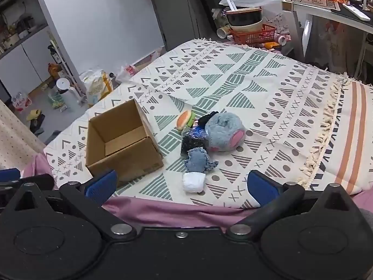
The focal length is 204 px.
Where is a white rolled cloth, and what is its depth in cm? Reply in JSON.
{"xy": [193, 182], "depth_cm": 38.1}
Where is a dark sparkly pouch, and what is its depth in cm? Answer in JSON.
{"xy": [193, 140], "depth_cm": 43.1}
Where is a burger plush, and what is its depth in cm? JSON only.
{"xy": [185, 119], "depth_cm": 50.0}
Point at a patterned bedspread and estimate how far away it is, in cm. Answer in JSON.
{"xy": [257, 84], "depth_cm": 58.5}
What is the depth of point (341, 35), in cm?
64.2
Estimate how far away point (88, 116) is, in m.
0.70
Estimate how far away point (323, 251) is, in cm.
3.8
